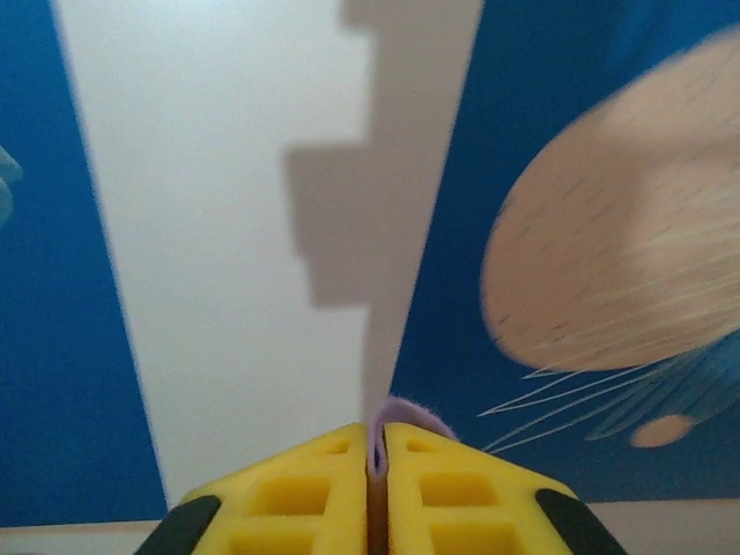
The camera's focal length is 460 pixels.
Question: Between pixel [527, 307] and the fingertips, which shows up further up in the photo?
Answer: Pixel [527, 307].

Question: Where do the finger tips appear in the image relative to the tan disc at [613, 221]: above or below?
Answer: Below.

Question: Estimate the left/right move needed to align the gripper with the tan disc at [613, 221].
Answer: 0.099 metres to the right.

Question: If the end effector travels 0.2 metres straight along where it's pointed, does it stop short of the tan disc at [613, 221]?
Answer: Nope.

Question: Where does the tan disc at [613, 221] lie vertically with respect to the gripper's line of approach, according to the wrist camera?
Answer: 0.011 metres up.

